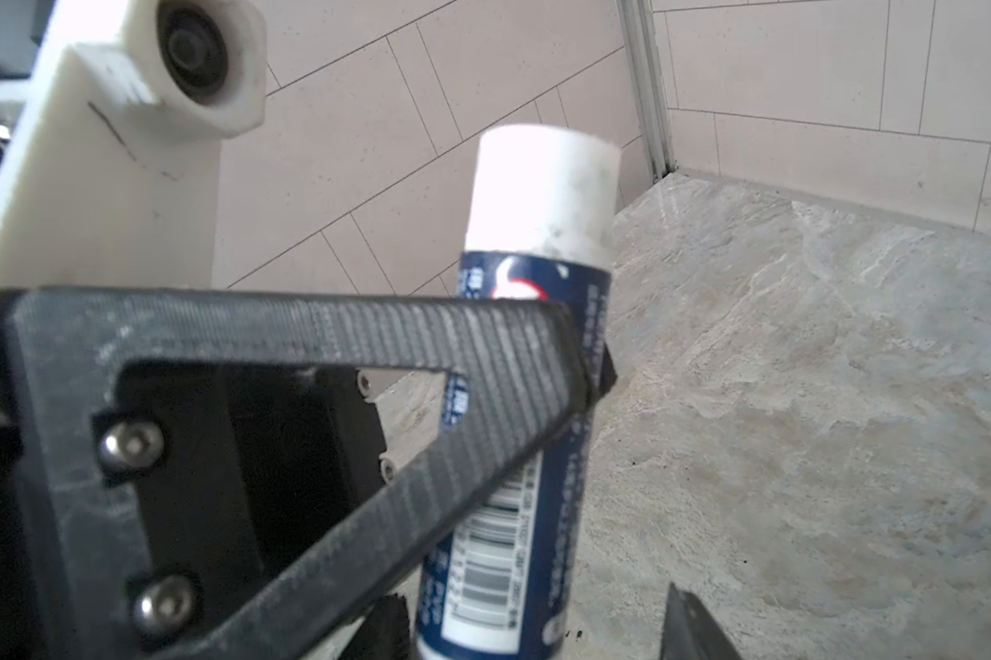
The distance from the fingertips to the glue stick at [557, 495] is 1.2 in.
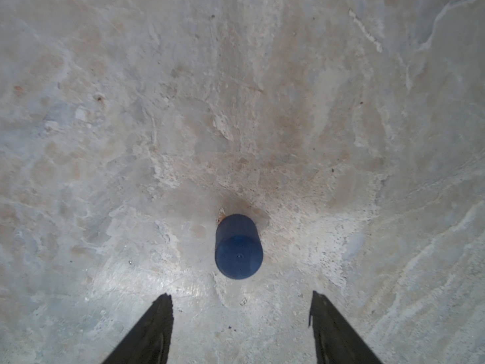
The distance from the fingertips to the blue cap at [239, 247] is 1.0 in.
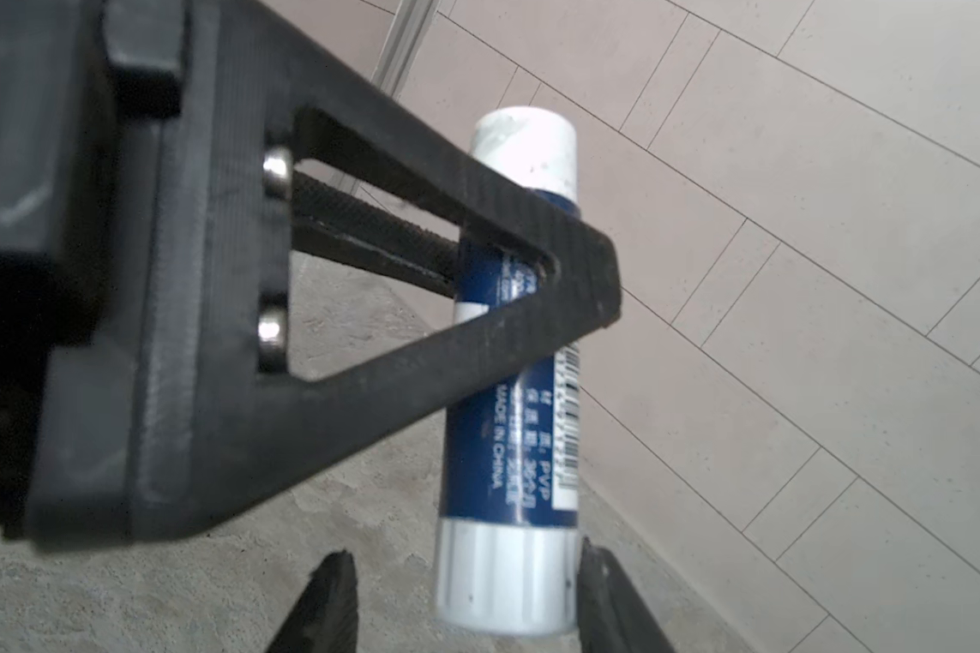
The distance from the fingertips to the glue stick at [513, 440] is 0.9 in.
